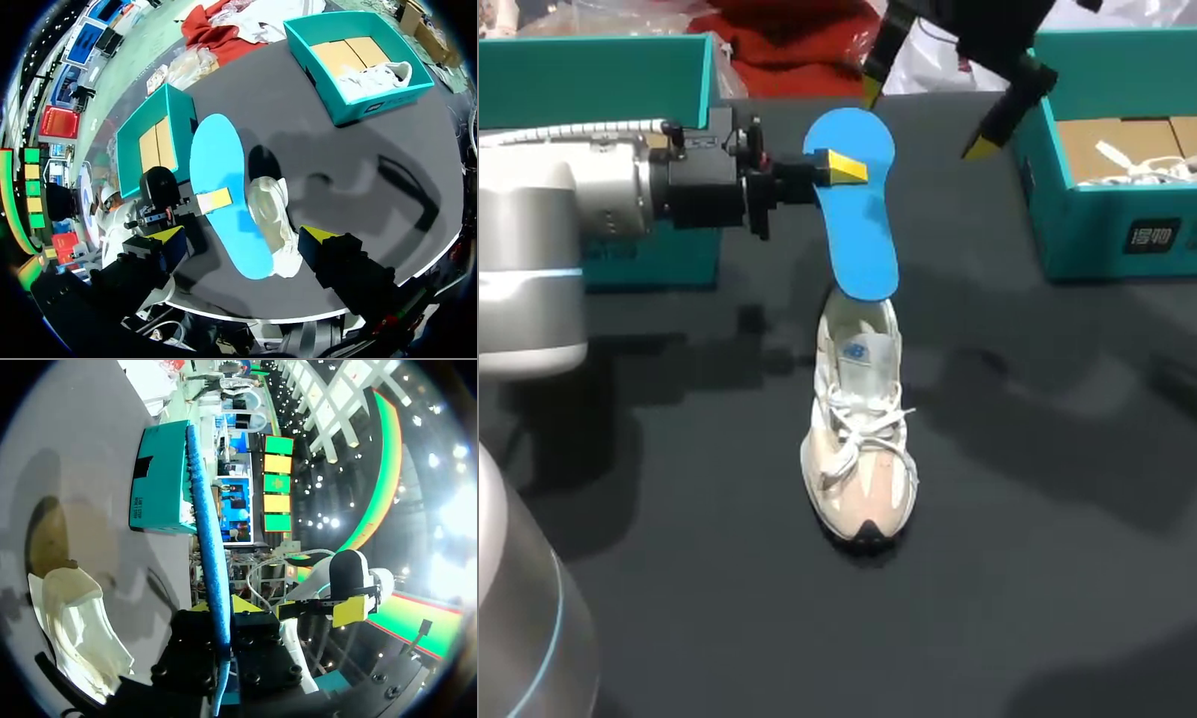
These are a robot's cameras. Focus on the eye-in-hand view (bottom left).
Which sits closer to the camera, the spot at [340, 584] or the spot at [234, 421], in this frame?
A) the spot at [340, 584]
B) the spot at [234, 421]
A) the spot at [340, 584]
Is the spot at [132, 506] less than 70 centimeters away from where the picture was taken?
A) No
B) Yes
B) Yes
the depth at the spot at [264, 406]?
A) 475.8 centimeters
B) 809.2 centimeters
A) 475.8 centimeters
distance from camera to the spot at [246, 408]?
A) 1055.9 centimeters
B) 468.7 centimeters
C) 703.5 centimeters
B) 468.7 centimeters
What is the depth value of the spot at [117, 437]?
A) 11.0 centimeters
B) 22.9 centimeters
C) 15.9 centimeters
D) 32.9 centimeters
B) 22.9 centimeters
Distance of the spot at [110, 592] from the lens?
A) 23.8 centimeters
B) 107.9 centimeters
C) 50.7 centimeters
A) 23.8 centimeters
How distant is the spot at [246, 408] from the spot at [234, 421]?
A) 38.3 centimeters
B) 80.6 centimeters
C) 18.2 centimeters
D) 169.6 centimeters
B) 80.6 centimeters
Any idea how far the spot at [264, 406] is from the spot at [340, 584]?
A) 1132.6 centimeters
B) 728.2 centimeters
B) 728.2 centimeters
